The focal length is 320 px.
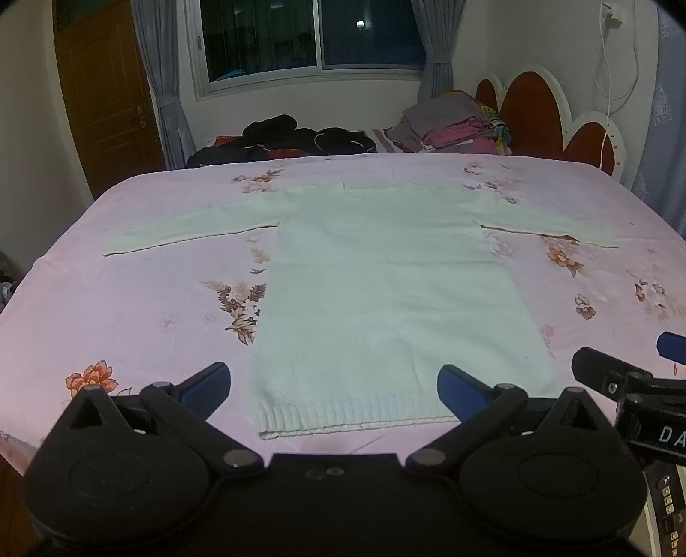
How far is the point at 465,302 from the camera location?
1.363 feet

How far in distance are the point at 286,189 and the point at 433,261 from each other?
1.278ft

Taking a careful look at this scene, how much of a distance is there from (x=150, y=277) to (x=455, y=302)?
1.591 ft

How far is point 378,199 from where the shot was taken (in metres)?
0.648

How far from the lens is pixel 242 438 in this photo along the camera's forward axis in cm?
28.3

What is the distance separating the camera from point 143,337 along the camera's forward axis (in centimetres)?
38.0

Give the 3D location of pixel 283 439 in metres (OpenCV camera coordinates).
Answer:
(-0.051, 0.145, 0.283)

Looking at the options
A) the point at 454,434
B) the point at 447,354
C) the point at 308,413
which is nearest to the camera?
the point at 454,434

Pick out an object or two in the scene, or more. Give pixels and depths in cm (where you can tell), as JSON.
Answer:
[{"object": "pink flowered bedsheet", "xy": [150, 309], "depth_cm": 42.3}, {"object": "window", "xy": [309, 38]}, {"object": "pale knit sweater", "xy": [377, 274], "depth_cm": 46.6}, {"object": "wooden door", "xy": [107, 94], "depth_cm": 162.0}]

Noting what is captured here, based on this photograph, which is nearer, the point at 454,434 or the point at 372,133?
the point at 454,434

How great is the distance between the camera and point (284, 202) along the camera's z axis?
657mm

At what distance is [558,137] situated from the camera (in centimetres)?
118.6

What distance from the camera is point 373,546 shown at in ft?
0.125

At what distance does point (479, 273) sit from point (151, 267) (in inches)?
21.75

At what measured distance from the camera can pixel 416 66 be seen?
1.853m

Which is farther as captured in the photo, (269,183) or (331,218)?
(269,183)

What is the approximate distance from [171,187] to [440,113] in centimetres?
159.6

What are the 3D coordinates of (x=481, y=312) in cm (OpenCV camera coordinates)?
(19.6, 3.0, 40.0)
